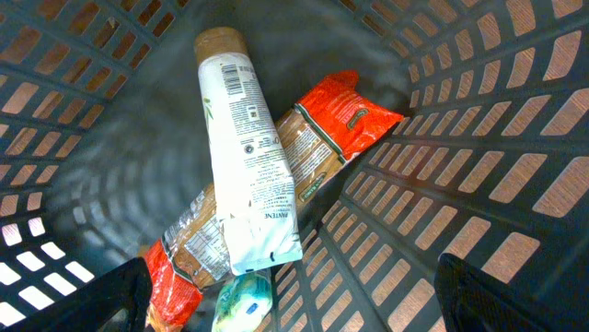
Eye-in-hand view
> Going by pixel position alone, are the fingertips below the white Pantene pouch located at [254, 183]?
Yes.
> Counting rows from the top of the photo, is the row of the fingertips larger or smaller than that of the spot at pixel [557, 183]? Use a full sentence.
The row number is larger for the fingertips.
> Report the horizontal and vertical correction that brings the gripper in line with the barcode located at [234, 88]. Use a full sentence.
The in-plane displacement between the gripper axis and the barcode located at [234, 88] amounts to 5.2 centimeters left and 2.0 centimeters up.
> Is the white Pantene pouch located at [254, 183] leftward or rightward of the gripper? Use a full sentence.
To grasp the white Pantene pouch, the jaws have to slide left.
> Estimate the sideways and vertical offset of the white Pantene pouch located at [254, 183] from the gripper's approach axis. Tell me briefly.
Go 3.4 centimeters left and 5.0 centimeters down.
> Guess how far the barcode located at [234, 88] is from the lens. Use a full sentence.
The barcode located at [234, 88] has a depth from the camera of 25.5 centimeters.
